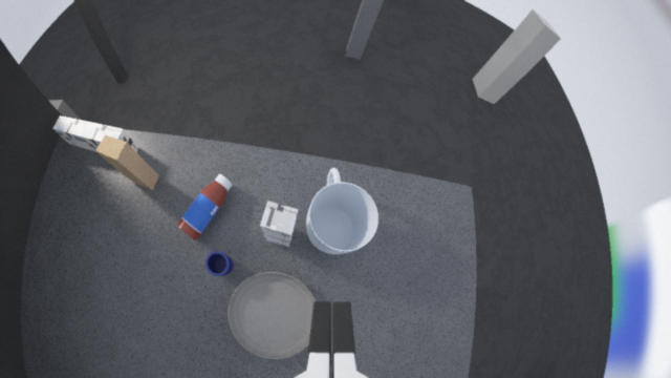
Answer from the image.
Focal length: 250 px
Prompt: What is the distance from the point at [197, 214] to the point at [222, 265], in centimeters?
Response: 9.3cm

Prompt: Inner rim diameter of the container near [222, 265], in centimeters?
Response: 3.1cm

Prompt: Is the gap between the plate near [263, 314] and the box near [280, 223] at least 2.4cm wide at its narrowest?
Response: Yes

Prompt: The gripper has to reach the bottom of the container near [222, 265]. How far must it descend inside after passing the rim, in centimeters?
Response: 3.9cm

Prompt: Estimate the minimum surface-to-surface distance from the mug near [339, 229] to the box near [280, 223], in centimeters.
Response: 1.6cm

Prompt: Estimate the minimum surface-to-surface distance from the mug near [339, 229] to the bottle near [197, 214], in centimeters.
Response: 14.3cm

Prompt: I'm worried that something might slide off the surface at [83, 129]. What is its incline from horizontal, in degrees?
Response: 1°

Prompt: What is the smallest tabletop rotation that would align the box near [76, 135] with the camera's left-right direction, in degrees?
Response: 10°

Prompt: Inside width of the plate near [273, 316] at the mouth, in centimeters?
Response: 14.3cm

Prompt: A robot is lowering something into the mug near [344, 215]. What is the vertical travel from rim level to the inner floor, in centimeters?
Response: 10.0cm

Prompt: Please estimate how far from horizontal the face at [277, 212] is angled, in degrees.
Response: 0°

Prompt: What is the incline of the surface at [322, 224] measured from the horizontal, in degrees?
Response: 0°

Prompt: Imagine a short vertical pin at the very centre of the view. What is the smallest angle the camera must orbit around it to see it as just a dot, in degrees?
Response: 23°

